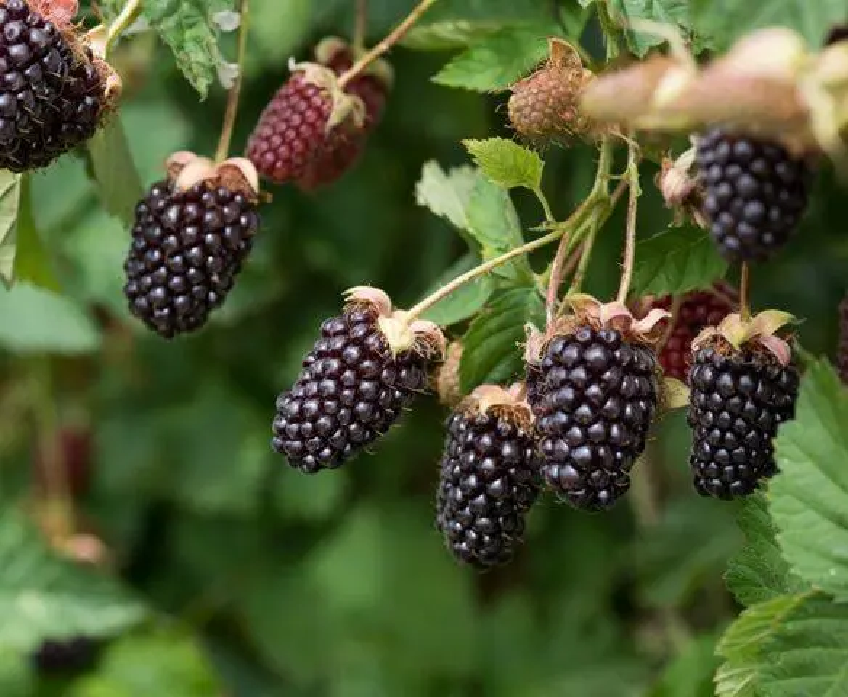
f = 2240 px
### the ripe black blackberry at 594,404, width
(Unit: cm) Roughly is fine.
The ripe black blackberry at 594,404: about 2 cm.

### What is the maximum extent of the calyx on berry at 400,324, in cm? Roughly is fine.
It's about 2 cm long.

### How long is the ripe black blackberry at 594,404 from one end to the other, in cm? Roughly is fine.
I'd say 3 cm.

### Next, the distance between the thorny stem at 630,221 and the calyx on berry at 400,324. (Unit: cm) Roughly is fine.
Just about 4 cm.

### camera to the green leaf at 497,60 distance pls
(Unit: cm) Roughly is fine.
Around 41 cm.

